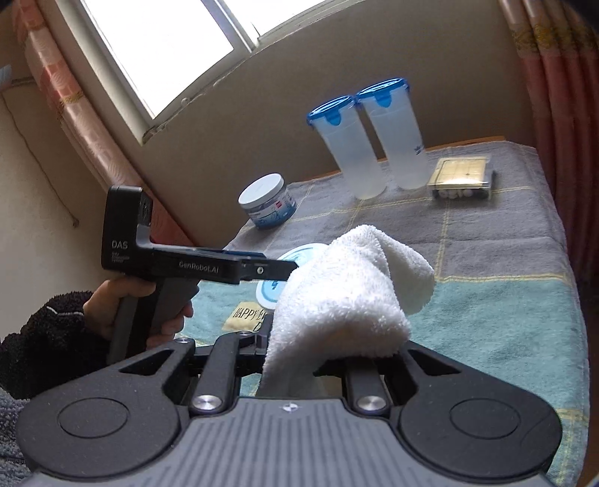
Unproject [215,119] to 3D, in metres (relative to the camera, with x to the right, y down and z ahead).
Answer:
(-0.268, -0.498, 0.895)

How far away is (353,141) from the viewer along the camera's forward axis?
39.4 centimetres

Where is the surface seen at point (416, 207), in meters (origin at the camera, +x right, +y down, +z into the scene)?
(0.181, -0.072, 0.368)

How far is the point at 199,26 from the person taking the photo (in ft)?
2.453

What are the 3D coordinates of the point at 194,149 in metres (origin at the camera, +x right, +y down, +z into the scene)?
(-0.388, -0.442, 1.035)

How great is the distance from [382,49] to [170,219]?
129.7cm

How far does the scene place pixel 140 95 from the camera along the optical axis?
1.052 metres

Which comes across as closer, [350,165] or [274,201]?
[350,165]

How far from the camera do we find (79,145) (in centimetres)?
107.0

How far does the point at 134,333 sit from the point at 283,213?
373 millimetres

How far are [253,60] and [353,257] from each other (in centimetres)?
84.2

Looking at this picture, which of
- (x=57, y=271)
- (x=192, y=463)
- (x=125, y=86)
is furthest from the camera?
(x=57, y=271)

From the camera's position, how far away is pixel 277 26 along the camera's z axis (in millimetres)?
699

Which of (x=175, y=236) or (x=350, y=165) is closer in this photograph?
(x=350, y=165)

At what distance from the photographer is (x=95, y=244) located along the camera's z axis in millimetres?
1499

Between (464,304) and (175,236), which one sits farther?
(175,236)

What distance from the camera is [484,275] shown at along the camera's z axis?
22.5 centimetres

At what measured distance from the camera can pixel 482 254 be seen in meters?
0.242

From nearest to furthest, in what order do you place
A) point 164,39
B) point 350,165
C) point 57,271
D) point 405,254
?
point 405,254
point 350,165
point 164,39
point 57,271

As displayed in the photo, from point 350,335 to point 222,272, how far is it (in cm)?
14.0

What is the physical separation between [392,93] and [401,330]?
1.152 feet

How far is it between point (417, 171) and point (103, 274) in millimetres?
1848

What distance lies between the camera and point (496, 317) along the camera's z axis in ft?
0.619
